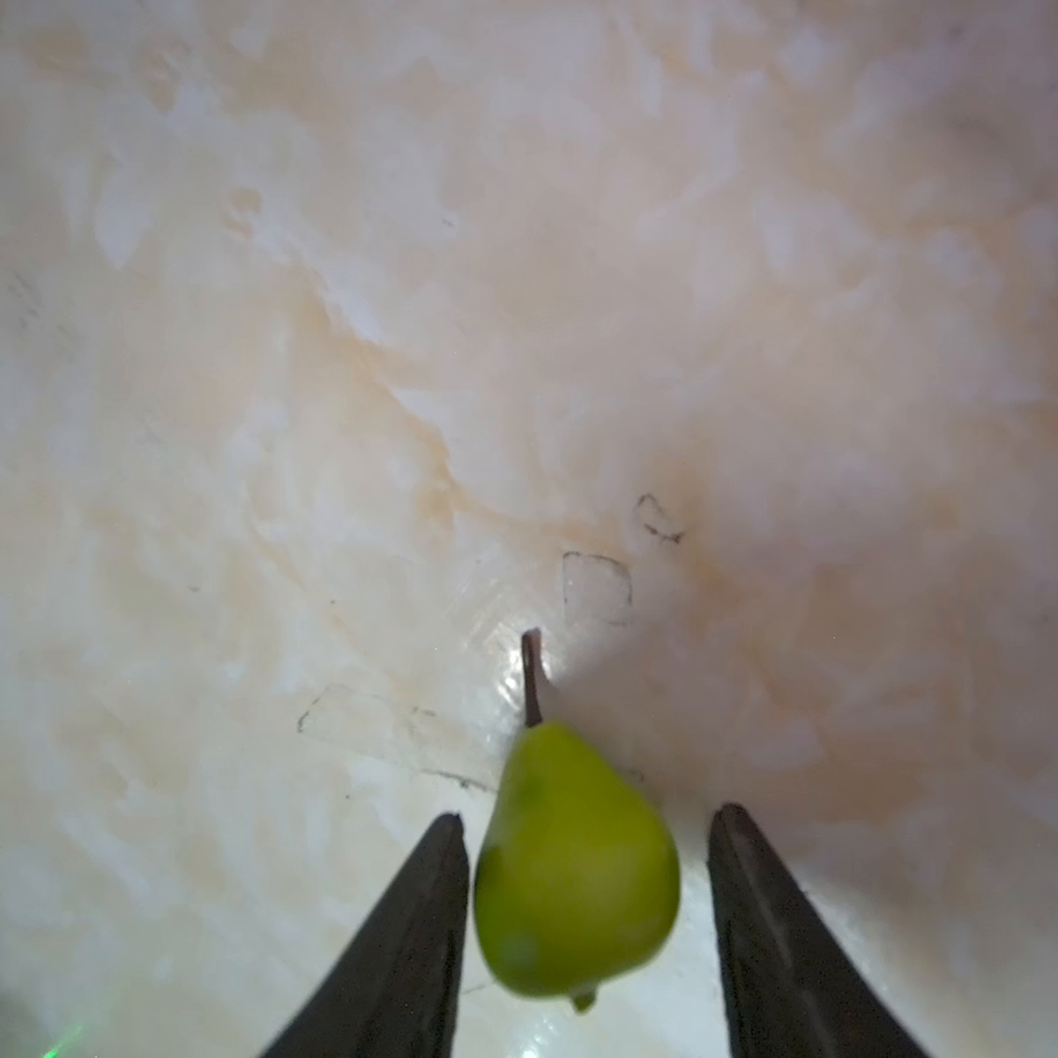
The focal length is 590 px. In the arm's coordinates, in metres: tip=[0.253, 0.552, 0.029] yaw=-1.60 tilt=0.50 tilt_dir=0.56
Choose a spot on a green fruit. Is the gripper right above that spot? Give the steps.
Green fruit: at (578, 872)
Spot straight below the gripper: (585, 844)
Error right in the picture ~ 0.003 m
Error up in the picture ~ 0.004 m
Picture right, in the arm's axes = (cos(yaw), sin(yaw)) = (cos(-1.60), sin(-1.60)) = (-0.029, -1.000)
Picture up, in the arm's axes = (-sin(yaw), cos(yaw)) = (1.000, -0.029)
Move = error right * picture right + error up * picture up = 0.003 * (-0.029, -1.000) + 0.004 * (1.000, -0.029) = (0.004, -0.003) m
New position = tip + move = (0.253, 0.552) + (0.004, -0.003) = (0.257, 0.549) m
Length of the move = sqrt(0.004**2 + (-0.003)**2) = 0.005 m
Lined up (within 0.02 m)? 0.005 < 0.02, so yes
